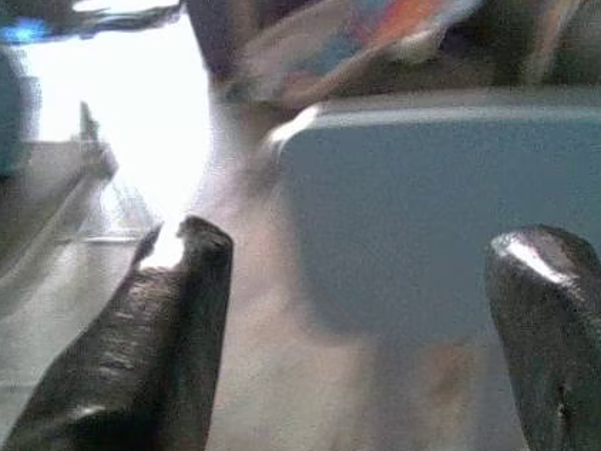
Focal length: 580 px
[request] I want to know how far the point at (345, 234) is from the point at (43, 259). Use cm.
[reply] About 39.7 centimetres.
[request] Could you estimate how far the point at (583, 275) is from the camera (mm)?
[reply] It's about 78 millimetres away.
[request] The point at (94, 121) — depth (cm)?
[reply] I'd say 74.9 centimetres.
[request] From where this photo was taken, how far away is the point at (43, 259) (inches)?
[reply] 25.3 inches from the camera.
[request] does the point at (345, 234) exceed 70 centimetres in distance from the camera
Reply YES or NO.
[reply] NO
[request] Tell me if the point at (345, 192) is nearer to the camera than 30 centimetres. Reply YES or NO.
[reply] NO
